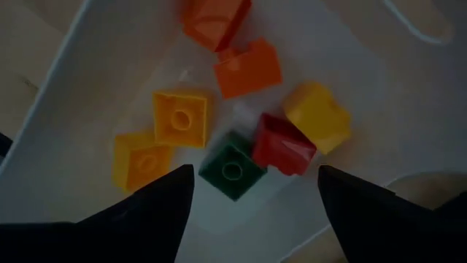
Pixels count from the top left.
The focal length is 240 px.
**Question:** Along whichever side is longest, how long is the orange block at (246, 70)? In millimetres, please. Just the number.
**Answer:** 32

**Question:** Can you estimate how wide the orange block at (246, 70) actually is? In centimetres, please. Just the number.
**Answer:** 2.0

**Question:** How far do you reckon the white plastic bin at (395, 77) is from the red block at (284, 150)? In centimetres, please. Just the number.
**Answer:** 8.2

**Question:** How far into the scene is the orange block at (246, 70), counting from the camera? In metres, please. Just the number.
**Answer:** 0.124

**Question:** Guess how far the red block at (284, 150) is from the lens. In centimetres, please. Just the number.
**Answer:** 13.4

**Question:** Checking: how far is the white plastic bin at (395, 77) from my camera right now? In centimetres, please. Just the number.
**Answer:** 14.3

